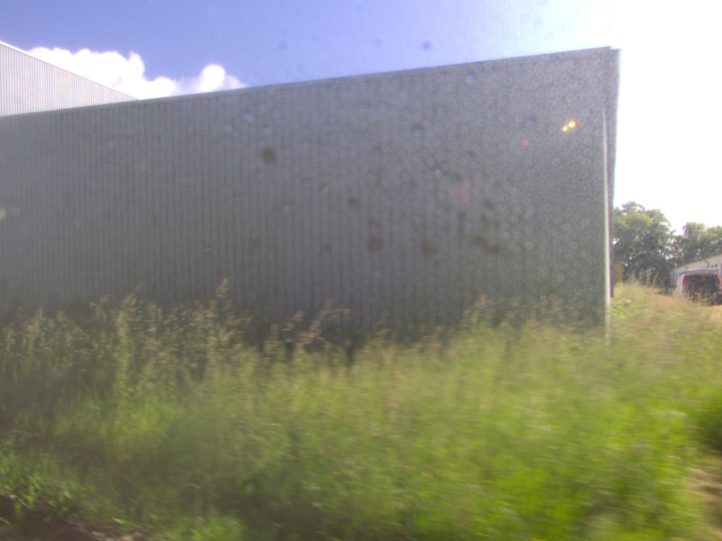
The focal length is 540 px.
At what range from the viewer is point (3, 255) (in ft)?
42.1

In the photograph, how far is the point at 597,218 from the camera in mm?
7600

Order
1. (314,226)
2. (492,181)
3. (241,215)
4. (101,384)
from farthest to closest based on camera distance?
(241,215)
(314,226)
(492,181)
(101,384)

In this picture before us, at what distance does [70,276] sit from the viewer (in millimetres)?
11852

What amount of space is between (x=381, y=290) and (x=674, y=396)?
488 cm

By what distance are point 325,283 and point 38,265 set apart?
7.57m

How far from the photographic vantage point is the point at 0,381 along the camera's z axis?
5761 mm

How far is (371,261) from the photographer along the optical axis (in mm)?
8915

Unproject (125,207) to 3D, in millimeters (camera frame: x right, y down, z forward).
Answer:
(-4950, -1264, 11188)

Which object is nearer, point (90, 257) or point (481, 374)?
point (481, 374)

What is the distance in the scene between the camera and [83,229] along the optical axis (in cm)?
1169

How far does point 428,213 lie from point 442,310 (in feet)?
4.79

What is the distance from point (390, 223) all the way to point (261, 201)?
99.7 inches

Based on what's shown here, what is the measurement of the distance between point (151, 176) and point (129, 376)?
23.4ft

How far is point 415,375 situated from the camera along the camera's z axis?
4769 mm

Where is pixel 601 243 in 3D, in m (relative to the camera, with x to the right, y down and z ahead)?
(3.26, -0.35, 7.59)

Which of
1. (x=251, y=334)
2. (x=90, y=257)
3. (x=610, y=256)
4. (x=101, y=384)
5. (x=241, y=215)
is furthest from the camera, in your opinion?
(x=90, y=257)

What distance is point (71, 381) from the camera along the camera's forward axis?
17.9 feet

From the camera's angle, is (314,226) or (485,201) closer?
(485,201)

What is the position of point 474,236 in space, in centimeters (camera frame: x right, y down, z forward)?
(169, -48, 826)

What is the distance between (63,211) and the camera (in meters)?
12.0

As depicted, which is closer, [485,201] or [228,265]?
[485,201]

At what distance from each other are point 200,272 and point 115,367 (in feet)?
15.4
